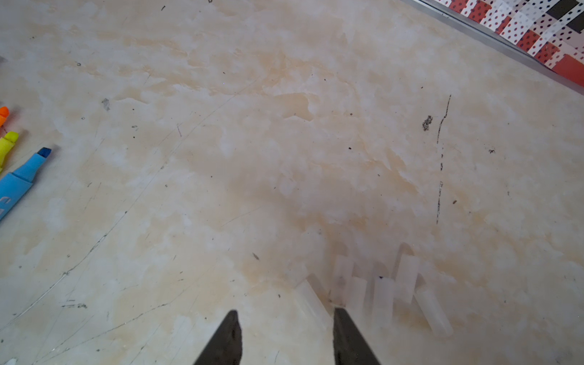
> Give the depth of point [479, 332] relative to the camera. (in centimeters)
21.4 centimeters
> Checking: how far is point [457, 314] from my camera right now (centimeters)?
21.5 centimeters
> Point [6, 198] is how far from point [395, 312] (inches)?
12.2 inches
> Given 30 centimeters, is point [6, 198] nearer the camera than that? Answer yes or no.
yes
